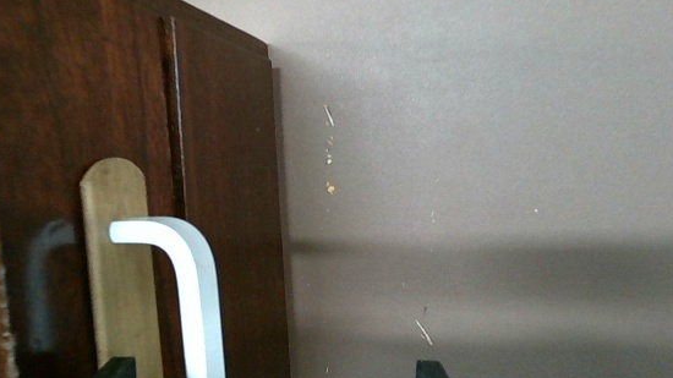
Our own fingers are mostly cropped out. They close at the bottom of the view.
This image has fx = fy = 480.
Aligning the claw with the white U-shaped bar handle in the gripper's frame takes 2.6 centimetres left and 4.6 centimetres up.
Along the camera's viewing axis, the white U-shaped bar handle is 14.4 centimetres out.
